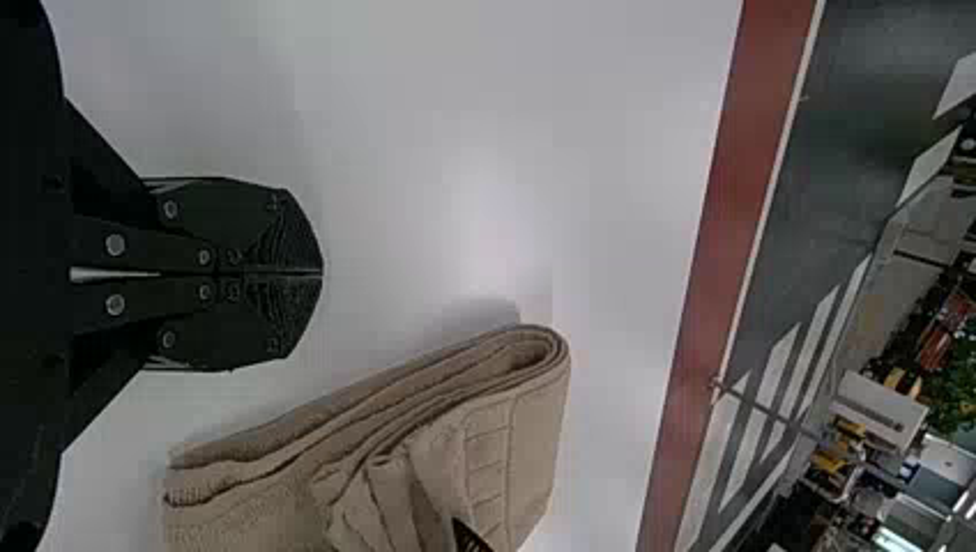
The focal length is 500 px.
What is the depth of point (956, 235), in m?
7.326
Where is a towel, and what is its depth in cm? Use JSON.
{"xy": [417, 451], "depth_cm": 26.0}
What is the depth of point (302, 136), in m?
0.205
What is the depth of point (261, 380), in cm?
23.6
